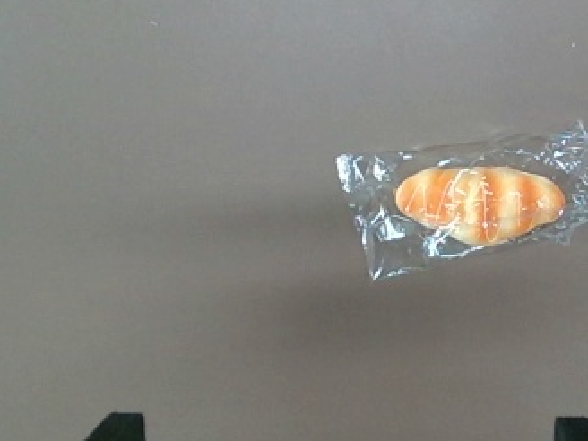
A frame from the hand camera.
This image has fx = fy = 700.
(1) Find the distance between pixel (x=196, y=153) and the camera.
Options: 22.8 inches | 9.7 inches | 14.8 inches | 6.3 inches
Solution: 22.8 inches
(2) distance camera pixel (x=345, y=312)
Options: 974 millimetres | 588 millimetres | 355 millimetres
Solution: 588 millimetres
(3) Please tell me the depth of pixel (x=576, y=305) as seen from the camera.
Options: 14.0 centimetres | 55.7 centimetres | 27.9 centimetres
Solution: 55.7 centimetres
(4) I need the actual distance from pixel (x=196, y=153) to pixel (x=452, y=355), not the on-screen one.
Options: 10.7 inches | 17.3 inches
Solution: 10.7 inches
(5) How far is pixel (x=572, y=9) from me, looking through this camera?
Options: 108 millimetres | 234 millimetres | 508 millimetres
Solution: 508 millimetres
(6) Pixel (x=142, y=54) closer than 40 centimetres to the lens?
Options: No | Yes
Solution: No
